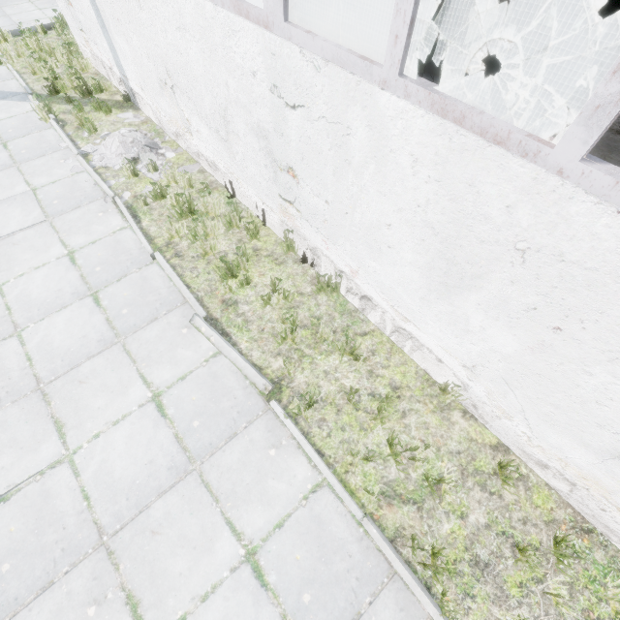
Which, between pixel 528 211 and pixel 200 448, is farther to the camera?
pixel 200 448

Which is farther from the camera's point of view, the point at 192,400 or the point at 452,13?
the point at 452,13

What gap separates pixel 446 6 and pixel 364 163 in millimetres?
7538

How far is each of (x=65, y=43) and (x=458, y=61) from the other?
10.3m

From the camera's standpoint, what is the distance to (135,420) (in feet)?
11.9

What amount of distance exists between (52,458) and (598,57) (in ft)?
51.5

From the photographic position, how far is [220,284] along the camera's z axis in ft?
15.4

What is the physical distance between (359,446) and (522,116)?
846 centimetres

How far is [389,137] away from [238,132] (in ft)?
8.85

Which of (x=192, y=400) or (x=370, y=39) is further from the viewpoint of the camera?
(x=370, y=39)

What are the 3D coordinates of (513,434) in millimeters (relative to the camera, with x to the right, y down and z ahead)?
(2202, 1344, 3348)

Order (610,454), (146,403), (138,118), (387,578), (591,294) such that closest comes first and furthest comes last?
(591,294), (610,454), (387,578), (146,403), (138,118)

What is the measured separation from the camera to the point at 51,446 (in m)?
3.45

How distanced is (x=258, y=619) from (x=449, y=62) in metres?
10.9

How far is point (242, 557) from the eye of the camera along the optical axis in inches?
117

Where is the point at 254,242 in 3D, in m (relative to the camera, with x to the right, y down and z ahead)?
(-0.92, -1.12, 5.14)

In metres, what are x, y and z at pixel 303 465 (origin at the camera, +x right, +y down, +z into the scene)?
(-0.07, 1.71, 3.41)

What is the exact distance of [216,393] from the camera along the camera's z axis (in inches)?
150

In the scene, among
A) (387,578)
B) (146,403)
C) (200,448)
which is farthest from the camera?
(146,403)

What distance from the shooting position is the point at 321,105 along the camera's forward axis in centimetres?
288

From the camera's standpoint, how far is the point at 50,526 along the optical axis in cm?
308

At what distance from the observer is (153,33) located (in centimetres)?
468

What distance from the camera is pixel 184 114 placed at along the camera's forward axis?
5480 mm
